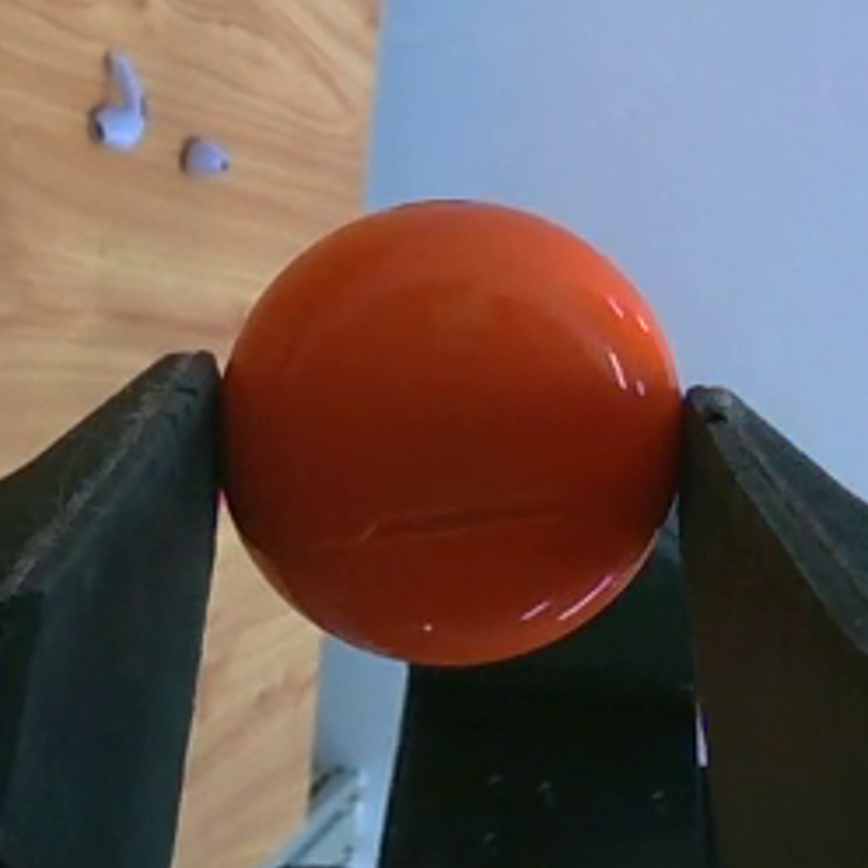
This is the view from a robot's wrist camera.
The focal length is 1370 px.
Query: the orange disc at [449, 404] how wide
No need to be exact. Spell it out.
Result: five centimetres
Query: Distance of the orange disc at [449, 404] from the lens? No need to be exact. Spell it out.
Result: thirteen centimetres
